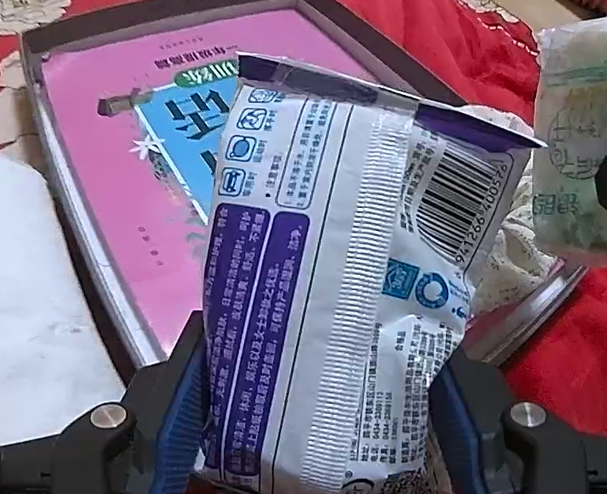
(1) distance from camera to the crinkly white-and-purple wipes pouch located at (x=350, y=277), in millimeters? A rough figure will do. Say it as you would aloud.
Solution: Ninety-three millimetres.
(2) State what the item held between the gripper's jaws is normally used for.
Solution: Wiping and cleaning skin
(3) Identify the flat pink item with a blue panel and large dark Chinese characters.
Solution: It looks like the cover of a Chinese workbook.
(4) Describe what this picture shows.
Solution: A gripper holds up a crinkly plastic packet with Chinese text and a barcode, above a shallow tray holding a pink printed cover, with red fabric around it.
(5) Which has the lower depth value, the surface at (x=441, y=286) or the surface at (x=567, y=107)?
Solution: The surface at (x=441, y=286).
